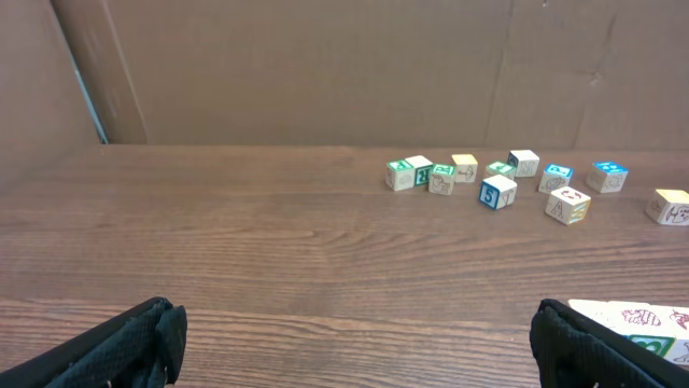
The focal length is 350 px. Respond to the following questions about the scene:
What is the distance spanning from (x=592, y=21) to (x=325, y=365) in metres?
0.570

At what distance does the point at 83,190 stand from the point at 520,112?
681mm

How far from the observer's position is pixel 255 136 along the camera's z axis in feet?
2.142

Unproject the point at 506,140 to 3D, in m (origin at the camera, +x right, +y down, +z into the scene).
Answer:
(0.273, -0.092, 0.593)

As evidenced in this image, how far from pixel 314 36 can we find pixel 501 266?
0.430m

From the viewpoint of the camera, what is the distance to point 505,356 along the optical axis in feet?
0.862

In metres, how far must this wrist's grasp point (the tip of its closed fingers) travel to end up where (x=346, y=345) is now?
0.199

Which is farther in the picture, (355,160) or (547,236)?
(355,160)

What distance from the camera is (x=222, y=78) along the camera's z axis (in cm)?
60.4

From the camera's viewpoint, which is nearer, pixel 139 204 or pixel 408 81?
pixel 139 204

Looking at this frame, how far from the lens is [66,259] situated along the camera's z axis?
0.372 metres

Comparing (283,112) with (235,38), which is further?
(283,112)

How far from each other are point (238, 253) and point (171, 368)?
11.33 inches

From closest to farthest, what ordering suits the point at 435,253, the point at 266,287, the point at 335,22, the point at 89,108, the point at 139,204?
the point at 266,287 → the point at 435,253 → the point at 139,204 → the point at 335,22 → the point at 89,108

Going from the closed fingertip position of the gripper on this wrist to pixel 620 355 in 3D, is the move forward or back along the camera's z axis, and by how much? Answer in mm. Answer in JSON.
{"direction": "back", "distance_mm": 30}

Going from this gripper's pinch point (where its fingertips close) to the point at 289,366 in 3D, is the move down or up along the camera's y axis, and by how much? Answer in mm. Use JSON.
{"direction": "down", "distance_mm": 95}

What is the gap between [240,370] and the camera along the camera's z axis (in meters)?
0.258

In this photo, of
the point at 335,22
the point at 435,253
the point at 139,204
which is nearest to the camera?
the point at 435,253

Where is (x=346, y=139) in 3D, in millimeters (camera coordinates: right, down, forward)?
(0, -99, 631)

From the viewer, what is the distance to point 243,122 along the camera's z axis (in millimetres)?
641

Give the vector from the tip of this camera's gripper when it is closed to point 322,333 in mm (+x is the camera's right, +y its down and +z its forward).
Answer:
(-19, 79, 189)

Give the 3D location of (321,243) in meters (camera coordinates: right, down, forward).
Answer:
(-0.028, 0.053, 0.386)

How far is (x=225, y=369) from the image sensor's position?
0.259 meters

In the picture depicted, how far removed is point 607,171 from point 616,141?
17.4 cm

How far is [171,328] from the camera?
0.095 meters

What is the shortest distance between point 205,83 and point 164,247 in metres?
0.344

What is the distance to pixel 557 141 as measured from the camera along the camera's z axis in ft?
1.913
